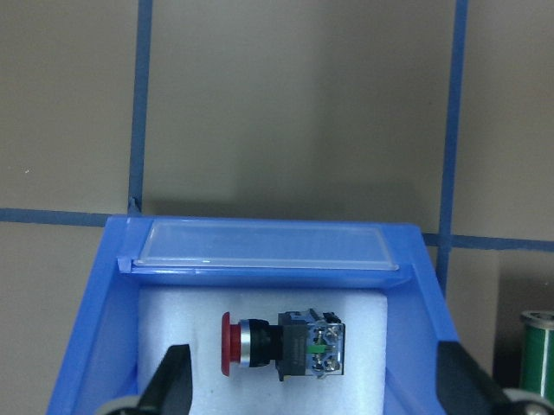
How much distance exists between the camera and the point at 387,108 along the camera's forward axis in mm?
307

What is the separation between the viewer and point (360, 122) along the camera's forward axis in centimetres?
30.6

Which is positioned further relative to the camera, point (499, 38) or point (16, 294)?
point (499, 38)

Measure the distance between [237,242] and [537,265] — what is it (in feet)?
0.82

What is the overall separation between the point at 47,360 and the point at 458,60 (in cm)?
38.4

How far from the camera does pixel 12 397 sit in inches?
11.55

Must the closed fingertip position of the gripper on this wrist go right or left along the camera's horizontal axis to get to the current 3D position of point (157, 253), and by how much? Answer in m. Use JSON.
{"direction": "left", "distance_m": 0.082}

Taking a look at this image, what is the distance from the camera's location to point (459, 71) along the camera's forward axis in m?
0.31

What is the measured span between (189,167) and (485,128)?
0.23 meters

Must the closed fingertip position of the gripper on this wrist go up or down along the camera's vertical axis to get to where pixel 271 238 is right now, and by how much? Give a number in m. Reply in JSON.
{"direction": "up", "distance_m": 0.039}

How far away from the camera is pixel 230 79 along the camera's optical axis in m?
0.30

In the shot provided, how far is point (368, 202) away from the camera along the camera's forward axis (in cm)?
30.9

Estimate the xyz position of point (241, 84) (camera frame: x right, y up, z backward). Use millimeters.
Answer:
(-28, 92, -297)

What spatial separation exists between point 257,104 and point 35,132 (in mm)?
161

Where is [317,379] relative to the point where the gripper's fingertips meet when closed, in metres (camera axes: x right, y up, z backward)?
(0.014, -0.062, -0.119)

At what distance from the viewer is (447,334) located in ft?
0.71

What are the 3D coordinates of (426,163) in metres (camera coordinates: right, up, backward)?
(0.114, 0.035, -0.312)

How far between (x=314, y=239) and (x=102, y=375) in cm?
13.9

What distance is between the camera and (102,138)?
291mm

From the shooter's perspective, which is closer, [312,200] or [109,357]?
[109,357]

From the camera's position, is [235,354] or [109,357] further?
[235,354]

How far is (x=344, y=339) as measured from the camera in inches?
10.10

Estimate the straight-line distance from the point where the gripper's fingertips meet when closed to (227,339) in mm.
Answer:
103

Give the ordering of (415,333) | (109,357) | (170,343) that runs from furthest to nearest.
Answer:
1. (170,343)
2. (415,333)
3. (109,357)

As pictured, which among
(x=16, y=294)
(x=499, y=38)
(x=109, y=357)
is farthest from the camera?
(x=499, y=38)

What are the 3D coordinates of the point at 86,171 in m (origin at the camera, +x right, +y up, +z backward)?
(-0.139, 0.027, -0.291)

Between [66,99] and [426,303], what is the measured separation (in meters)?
0.28
